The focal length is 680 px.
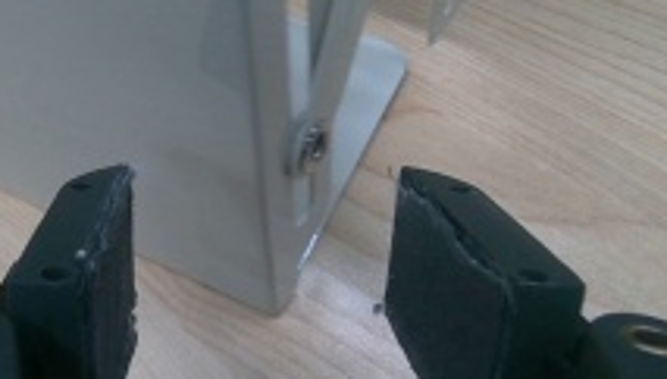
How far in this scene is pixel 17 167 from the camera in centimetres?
15.7

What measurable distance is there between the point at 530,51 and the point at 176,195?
0.11 meters

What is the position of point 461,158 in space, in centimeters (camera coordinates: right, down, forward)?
(3.0, -0.8, 17.5)

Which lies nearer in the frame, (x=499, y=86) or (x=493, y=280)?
(x=493, y=280)

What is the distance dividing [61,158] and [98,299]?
82 mm

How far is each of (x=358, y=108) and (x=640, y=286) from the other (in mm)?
77

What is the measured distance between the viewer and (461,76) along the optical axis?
191 millimetres

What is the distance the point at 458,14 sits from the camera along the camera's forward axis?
0.676 feet

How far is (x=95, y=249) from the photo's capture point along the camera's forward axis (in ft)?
0.25

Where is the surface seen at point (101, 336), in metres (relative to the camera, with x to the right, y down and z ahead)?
(-0.026, 0.017, 0.074)

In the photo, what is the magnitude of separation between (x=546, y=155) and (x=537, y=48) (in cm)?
3.7

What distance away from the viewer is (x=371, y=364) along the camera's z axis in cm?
14.3

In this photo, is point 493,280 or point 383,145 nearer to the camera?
point 493,280

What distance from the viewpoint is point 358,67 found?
0.635 ft

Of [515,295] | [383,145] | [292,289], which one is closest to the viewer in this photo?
[515,295]

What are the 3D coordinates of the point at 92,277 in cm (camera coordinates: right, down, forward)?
(-2.6, 1.0, 7.2)

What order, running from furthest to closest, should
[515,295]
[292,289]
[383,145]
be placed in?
[383,145]
[292,289]
[515,295]

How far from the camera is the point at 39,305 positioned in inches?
2.66

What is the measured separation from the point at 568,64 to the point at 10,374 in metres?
0.17

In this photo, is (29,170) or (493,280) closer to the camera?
(493,280)

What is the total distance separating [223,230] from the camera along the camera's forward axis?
133 millimetres

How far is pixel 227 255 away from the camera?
0.14 m

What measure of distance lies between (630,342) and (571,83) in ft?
0.42
